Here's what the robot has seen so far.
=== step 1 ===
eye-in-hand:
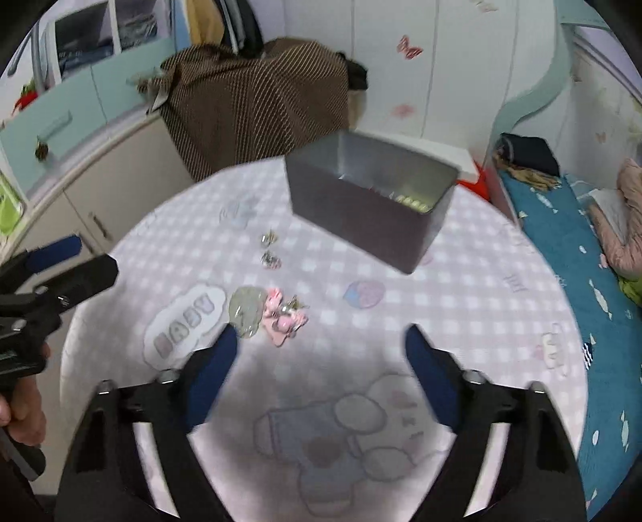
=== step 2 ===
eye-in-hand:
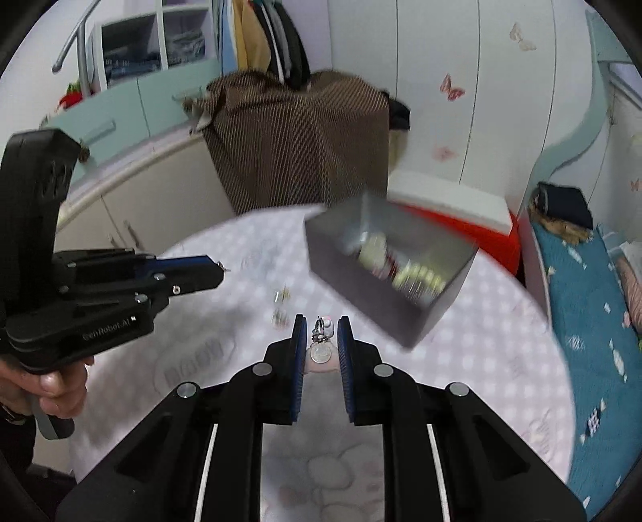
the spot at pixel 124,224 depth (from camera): 59 cm
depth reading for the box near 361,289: 21 cm
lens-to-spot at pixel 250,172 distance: 80 cm
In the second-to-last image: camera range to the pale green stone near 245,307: 19 cm
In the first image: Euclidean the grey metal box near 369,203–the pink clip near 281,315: 11 cm
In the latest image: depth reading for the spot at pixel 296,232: 34 cm
